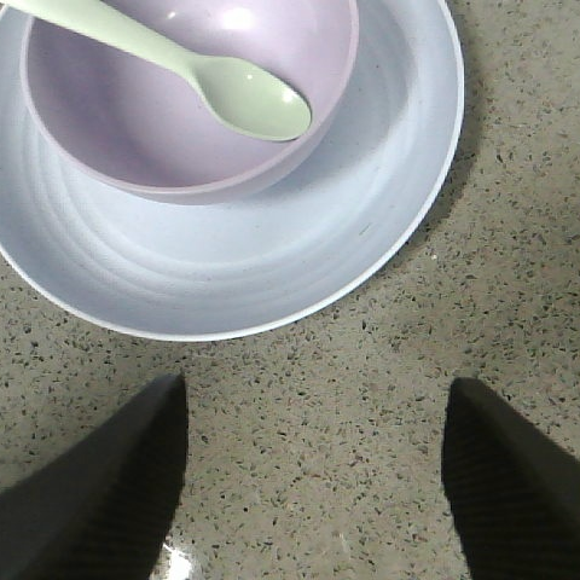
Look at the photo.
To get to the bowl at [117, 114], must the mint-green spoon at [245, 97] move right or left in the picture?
left

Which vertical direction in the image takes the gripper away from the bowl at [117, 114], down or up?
down

